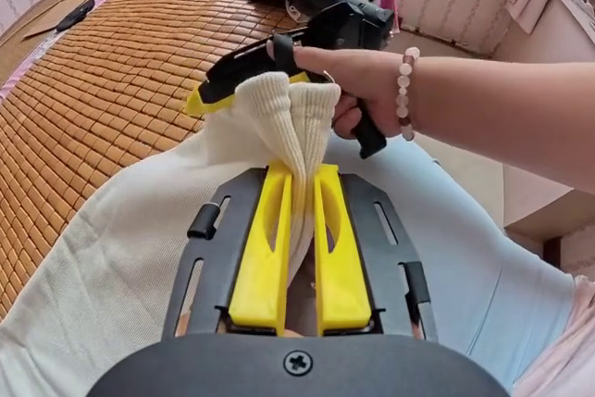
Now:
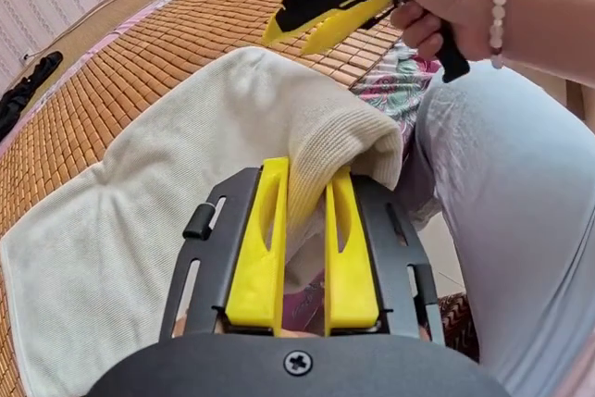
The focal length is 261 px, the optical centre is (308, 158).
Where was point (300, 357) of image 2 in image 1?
on the gripper
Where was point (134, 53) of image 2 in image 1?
[13, 129]
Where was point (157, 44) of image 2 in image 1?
[32, 118]
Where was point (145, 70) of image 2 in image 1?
[24, 156]
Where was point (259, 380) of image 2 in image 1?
on the gripper
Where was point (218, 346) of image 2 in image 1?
on the gripper
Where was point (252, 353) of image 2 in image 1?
on the gripper
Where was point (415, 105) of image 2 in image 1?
hidden
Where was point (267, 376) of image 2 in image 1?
on the gripper
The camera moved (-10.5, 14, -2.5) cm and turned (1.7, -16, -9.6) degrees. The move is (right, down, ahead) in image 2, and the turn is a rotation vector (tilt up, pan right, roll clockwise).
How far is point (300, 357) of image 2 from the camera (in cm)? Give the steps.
In image 1: it moves with the camera, so can't triangulate
Estimated depth ≈ 4.8 cm
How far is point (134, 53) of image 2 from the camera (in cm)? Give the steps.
In image 1: (13, 129)
Lens distortion: too large to triangulate
Estimated depth ≈ 67.5 cm
